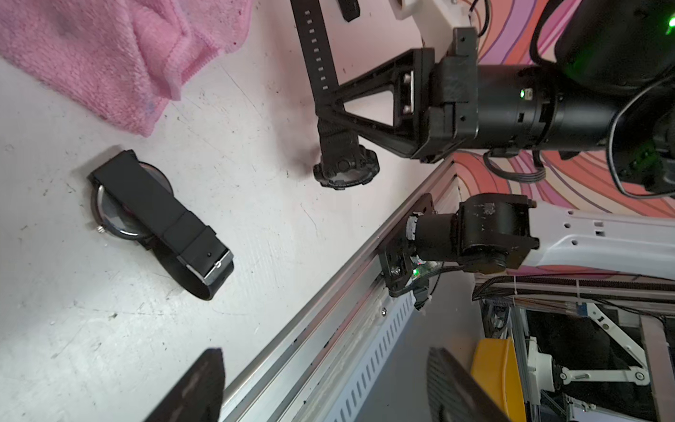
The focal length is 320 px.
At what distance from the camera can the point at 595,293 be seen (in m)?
0.639

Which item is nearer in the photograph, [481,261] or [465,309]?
[481,261]

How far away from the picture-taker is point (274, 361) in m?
0.251

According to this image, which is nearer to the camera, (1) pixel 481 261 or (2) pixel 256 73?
(2) pixel 256 73

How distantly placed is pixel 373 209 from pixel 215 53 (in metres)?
0.262

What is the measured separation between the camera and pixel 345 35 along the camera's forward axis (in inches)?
14.33

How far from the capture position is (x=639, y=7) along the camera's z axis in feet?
0.544

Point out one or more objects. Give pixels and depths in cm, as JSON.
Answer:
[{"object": "black watch", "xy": [317, 53], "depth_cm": 24.4}, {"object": "watch case", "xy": [346, 170], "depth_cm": 26.1}]

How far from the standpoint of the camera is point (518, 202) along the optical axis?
1.272 ft

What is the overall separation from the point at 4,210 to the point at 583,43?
0.313 metres

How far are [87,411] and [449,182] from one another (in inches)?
25.07

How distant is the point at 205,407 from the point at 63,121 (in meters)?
0.145

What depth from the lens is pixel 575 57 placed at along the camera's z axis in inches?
7.94

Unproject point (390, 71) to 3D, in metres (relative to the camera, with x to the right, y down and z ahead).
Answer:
(0.040, -0.100, 0.238)

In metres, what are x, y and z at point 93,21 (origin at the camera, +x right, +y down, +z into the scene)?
(-0.104, -0.076, 0.125)

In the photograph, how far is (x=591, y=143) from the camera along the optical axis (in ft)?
0.764

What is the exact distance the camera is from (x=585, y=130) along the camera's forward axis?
0.738 feet
